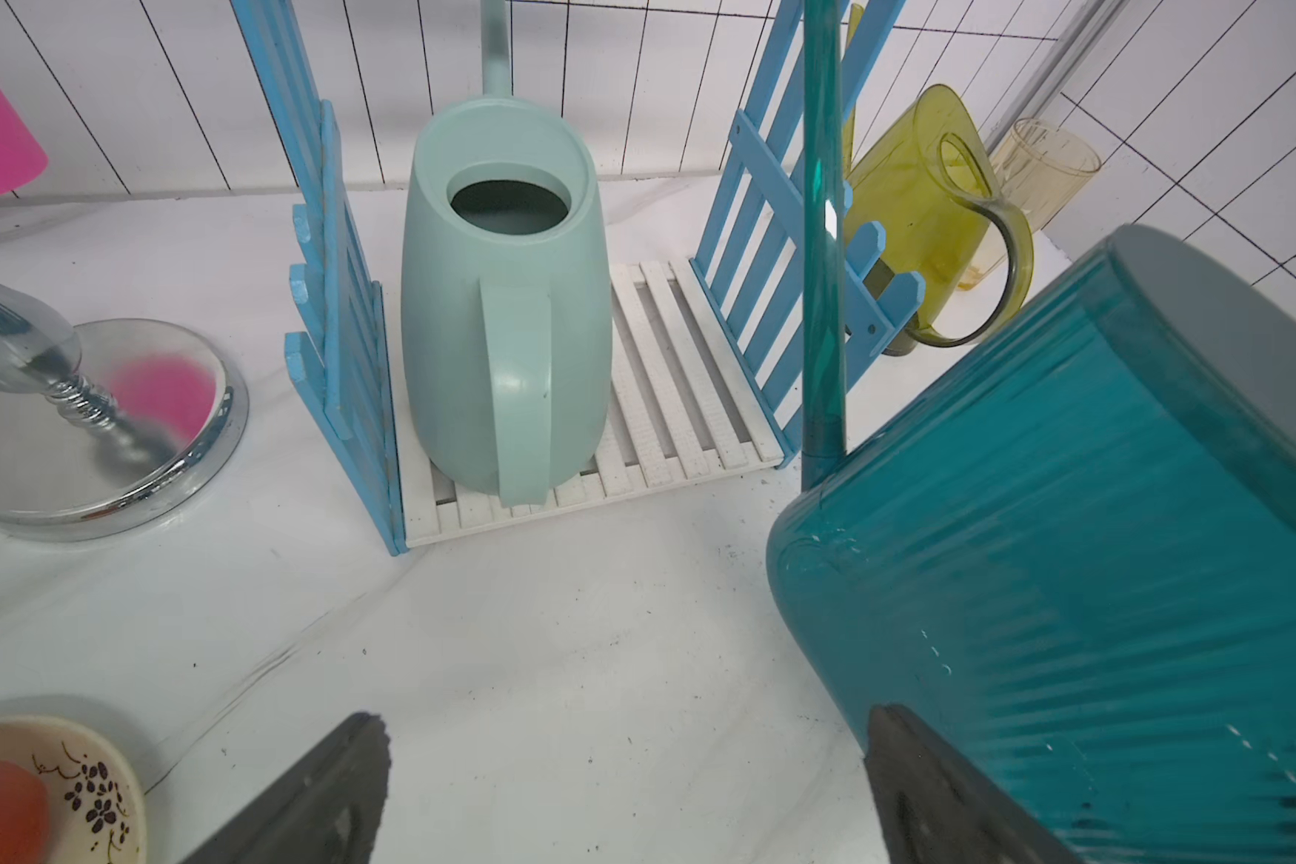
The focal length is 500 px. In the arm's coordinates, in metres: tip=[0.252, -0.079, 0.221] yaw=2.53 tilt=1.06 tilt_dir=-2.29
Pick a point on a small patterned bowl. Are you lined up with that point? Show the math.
Small patterned bowl: pixel (93, 856)
Where the gripper would land if it went straight down: (531, 769)
Offset right in the image: about -0.190 m
Offset up in the image: about -0.030 m
Image right, in the arm's axes = (cos(yaw), sin(yaw)) = (cos(2.53), sin(2.53)) = (-0.819, 0.574)
Image up, in the arm's axes = (-sin(yaw), cos(yaw)) = (-0.574, -0.819)
Move = offset right * image right + offset up * image up = -0.190 * (-0.819, 0.574) + (-0.030) * (-0.574, -0.819) = (0.173, -0.084) m
Goal = tip + move = (0.252, -0.079) + (0.173, -0.084) = (0.425, -0.163) m
Length of the move = sqrt(0.173^2 + (-0.084)^2) = 0.192 m
Lined up (within 0.02 m)? 0.192 >= 0.02, so no
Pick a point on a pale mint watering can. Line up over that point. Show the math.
Pale mint watering can: pixel (508, 335)
Where the gripper would land if it went straight down: (531, 769)
Offset right in the image: about -0.029 m
Offset up in the image: about 0.134 m
Image right, in the arm's axes = (cos(yaw), sin(yaw)) = (cos(2.53), sin(2.53)) = (-0.819, 0.574)
Image up, in the arm's axes = (-sin(yaw), cos(yaw)) = (-0.574, -0.819)
Move = offset right * image right + offset up * image up = -0.029 * (-0.819, 0.574) + 0.134 * (-0.574, -0.819) = (-0.053, -0.126) m
Goal = tip + move = (0.252, -0.079) + (-0.053, -0.126) = (0.199, -0.205) m
Length of the move = sqrt((-0.053)^2 + (-0.126)^2) = 0.137 m
Lined up before moving (within 0.02 m)? 0.137 >= 0.02, so no
